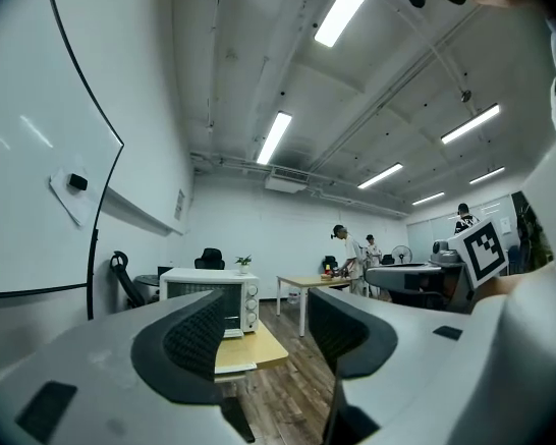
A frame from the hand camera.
Less than 300 centimeters from the camera: is that where point column 253, row 172 is? Write 1 for yes and 0 for no.
0
Check whether the distance from the camera to the toaster oven near column 234, row 308 exceeds 40 centimeters. Write 1 for yes and 0 for no.
1
From the camera's viewpoint, is point column 294, row 338 closer in than point column 252, row 174? Write 1 for yes and 0 for no.
1
In the actual world, the toaster oven near column 234, row 308 is how far from point column 188, row 205, in cm? Leave out the unit.
312
What is the distance between point column 399, row 214 and point column 268, row 232, measured point to point, in cm? Leave out the unit.
557
What's the camera's distance to point column 399, row 214, in cm? Leave out the unit.
549
the camera and point column 188, row 205 more than 800 centimeters apart? Write 1 for yes and 0 for no.
0
What's the 3D distance point column 253, row 172 to point column 299, row 176, in cm? Leave out the unit.
123
